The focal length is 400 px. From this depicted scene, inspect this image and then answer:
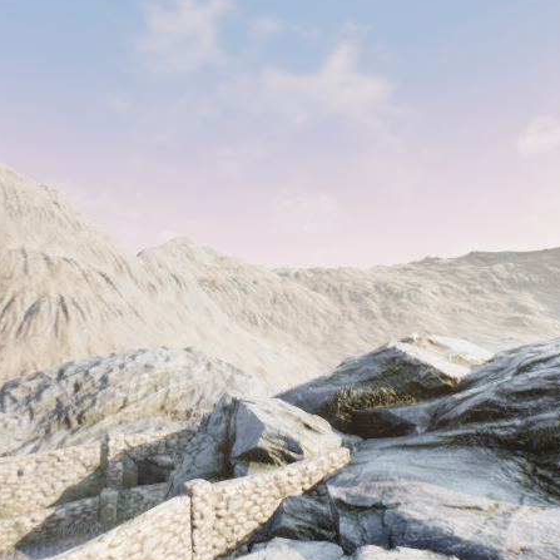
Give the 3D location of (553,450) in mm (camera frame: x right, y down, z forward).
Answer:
(7766, 4743, 12137)

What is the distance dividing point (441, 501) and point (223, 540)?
20.8 ft

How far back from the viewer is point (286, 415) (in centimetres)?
1795

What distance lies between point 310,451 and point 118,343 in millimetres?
46942

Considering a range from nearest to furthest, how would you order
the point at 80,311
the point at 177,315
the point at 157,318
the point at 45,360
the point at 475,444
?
1. the point at 475,444
2. the point at 45,360
3. the point at 80,311
4. the point at 157,318
5. the point at 177,315

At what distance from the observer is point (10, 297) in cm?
5563

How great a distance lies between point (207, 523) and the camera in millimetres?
12421

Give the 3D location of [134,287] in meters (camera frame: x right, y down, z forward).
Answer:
(-28.97, 1.05, 80.38)

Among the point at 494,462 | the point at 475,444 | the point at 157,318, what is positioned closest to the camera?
the point at 494,462

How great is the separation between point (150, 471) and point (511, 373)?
53.8ft

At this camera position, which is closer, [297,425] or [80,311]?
[297,425]

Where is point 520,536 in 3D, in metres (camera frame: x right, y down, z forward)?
(4.85, 5.09, 8.81)

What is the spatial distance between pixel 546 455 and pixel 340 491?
5929mm

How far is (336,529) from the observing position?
1247 cm

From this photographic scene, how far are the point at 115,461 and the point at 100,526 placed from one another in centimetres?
246

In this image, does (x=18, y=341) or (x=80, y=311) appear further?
(x=80, y=311)

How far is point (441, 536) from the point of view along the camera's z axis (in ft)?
31.0

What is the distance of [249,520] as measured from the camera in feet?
43.7

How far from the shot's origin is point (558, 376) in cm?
1342

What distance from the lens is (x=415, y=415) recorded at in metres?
16.9

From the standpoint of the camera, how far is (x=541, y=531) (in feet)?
29.0

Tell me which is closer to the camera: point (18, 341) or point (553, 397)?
point (553, 397)

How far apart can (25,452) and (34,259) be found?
5372 cm
